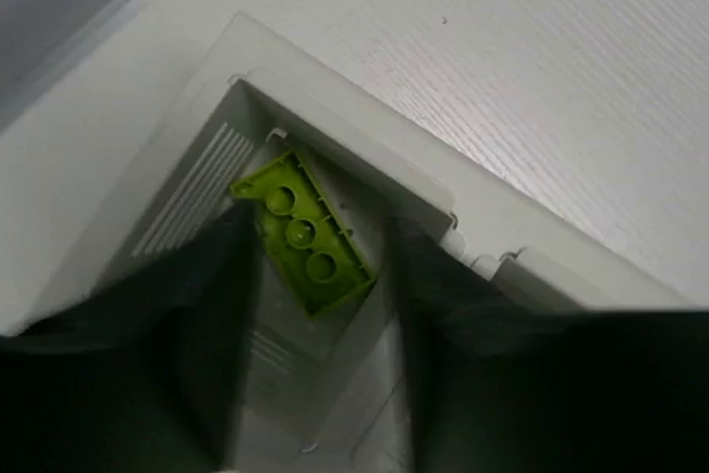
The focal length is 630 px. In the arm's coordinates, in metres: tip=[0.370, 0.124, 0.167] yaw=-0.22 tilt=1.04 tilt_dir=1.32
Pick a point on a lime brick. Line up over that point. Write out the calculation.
Lime brick: at (301, 230)
Going straight down, the gripper lands at: (319, 224)
Gap right in the picture: about -0.007 m
Gap up in the picture: about -0.003 m
Picture right, in the arm's axes = (cos(yaw), sin(yaw)) = (cos(-0.22), sin(-0.22)) = (0.976, -0.218)
Picture up, in the arm's axes = (-sin(yaw), cos(yaw)) = (0.218, 0.976)
Move = gap right * picture right + gap up * picture up = -0.007 * (0.976, -0.218) + (-0.003) * (0.218, 0.976) = (-0.007, -0.001) m
New position = tip + move = (0.370, 0.124) + (-0.007, -0.001) = (0.363, 0.123) m
Length of the move = sqrt((-0.007)^2 + (-0.001)^2) = 0.007 m
Lined up already (within 0.02 m)? 0.007 < 0.02, so yes
